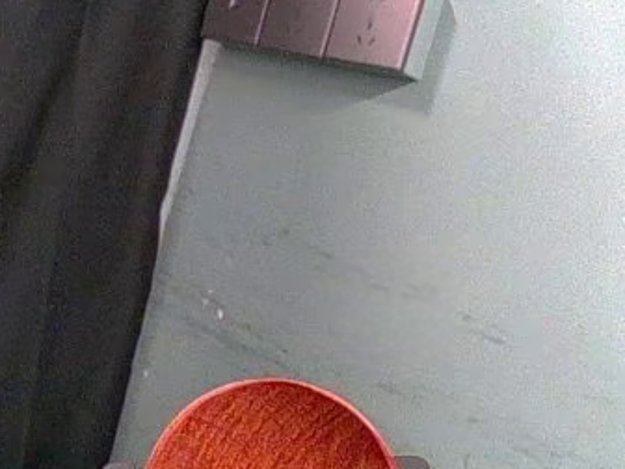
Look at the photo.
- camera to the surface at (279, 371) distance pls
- Roughly 30.6 inches from the viewpoint.
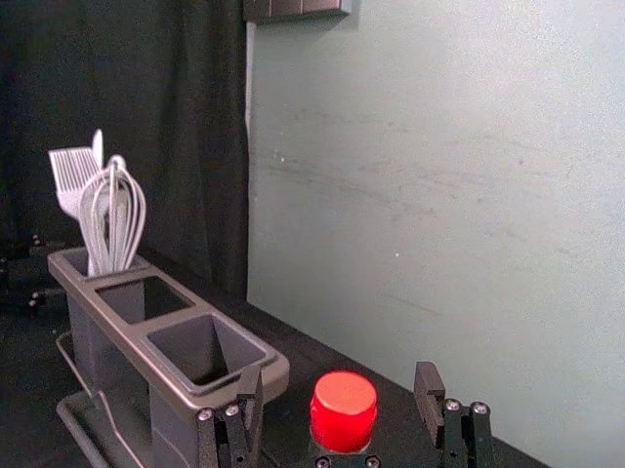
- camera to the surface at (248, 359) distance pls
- Roughly 8.7 inches from the viewpoint.
